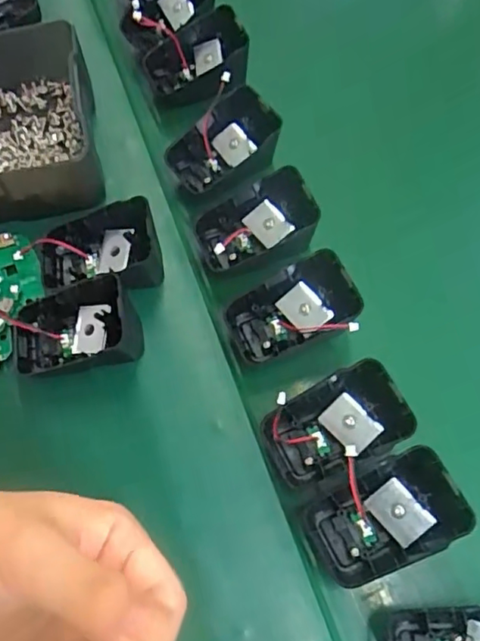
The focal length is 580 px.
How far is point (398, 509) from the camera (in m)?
0.266
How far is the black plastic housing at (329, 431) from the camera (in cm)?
29.6
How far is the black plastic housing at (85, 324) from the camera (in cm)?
31.3
